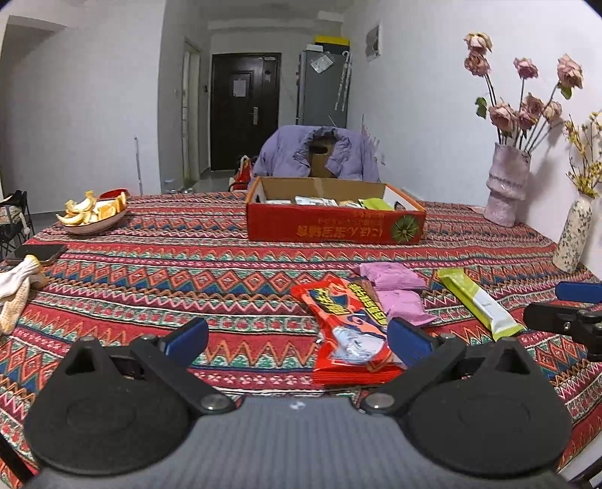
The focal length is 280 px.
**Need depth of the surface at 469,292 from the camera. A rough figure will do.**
approximately 0.3 m

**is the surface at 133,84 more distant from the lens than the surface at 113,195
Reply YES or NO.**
NO

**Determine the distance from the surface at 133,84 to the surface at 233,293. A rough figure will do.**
approximately 2.9 m

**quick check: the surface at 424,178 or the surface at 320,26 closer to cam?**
the surface at 424,178

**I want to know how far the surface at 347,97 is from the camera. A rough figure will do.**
approximately 2.7 m

